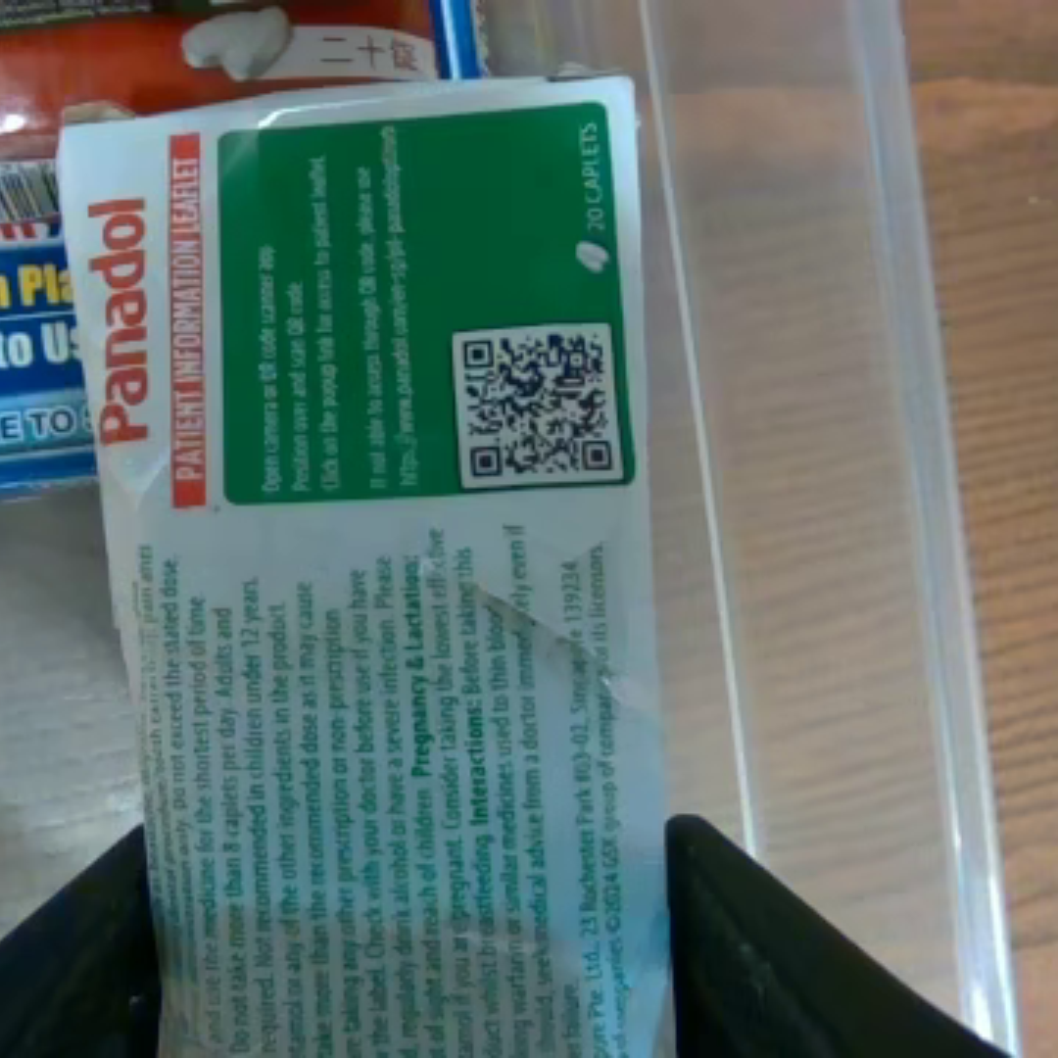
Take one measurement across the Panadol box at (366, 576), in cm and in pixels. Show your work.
Real span ~ 4.5 cm
Endpoints: (119, 587), (651, 564)
Apparent span = sqrt((651 - 119)**2 + (587 - 564)**2) = 532 px
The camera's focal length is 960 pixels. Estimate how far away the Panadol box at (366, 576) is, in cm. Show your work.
Distance = focal length * real span / apparent span = 960 * 4.5 / 532 = 8.1 cm
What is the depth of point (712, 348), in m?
0.190
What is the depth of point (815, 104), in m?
0.194
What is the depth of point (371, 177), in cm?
7.9
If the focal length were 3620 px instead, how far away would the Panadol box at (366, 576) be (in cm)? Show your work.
Distance = focal length * real span / apparent span = 3620 * 4.5 / 532 = 30.6 cm
